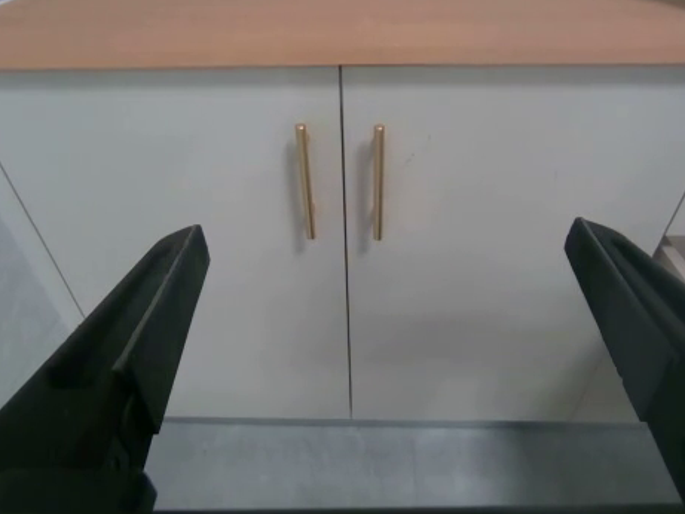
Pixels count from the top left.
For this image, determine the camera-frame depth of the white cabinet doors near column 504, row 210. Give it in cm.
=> 53.1 cm.
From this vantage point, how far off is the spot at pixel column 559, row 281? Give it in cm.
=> 60.1 cm.
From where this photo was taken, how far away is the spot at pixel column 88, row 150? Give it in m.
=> 0.496 m.
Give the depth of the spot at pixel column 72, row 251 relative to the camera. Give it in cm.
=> 58.6 cm.
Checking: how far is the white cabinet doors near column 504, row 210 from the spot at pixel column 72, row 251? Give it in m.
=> 0.517 m.
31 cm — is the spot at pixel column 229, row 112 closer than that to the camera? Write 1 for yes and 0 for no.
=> 0
